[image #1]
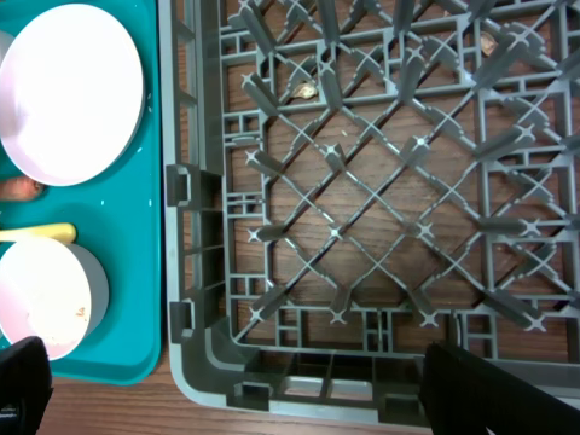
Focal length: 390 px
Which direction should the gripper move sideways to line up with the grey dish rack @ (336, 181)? right
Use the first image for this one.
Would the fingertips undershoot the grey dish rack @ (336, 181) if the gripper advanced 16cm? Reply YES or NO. YES.
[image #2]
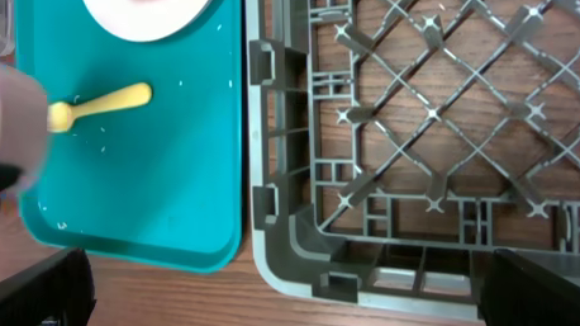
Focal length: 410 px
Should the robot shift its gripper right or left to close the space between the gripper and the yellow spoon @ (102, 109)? left
